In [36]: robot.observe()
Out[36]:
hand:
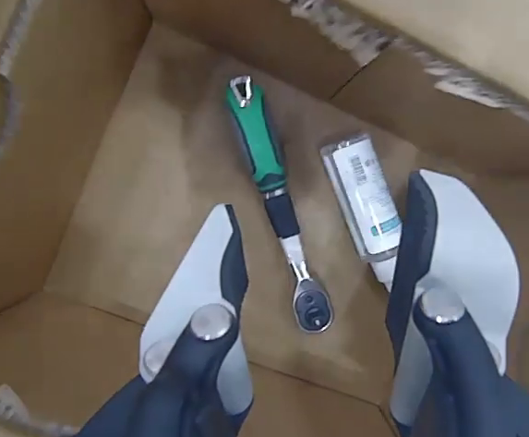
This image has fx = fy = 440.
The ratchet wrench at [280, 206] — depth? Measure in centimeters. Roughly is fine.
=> Around 33 centimeters
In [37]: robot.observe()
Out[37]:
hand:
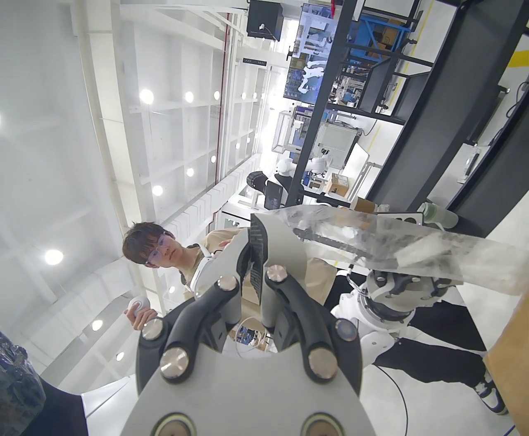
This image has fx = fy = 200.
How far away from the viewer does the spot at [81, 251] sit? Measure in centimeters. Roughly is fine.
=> Around 260 centimeters
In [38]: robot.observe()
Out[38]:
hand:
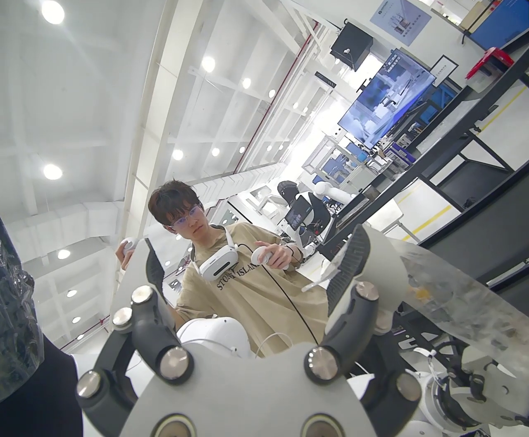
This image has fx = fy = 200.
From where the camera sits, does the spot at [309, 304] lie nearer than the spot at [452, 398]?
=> No
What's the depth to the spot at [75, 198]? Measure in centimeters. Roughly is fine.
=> Around 256 centimeters
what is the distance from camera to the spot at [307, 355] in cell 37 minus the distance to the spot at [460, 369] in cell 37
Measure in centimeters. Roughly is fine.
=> Around -62 centimeters
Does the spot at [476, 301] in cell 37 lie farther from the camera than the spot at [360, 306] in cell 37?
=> Yes
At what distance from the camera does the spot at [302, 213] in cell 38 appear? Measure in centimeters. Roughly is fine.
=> Around 134 centimeters
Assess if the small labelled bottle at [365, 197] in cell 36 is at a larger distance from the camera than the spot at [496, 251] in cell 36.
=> Yes
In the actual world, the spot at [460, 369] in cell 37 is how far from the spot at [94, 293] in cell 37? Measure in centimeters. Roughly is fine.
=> Around 361 centimeters
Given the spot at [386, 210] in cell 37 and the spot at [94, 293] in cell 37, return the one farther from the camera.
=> The spot at [94, 293] in cell 37
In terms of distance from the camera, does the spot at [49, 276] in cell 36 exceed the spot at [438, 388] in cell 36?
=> Yes
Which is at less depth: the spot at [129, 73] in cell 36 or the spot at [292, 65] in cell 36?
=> The spot at [292, 65] in cell 36
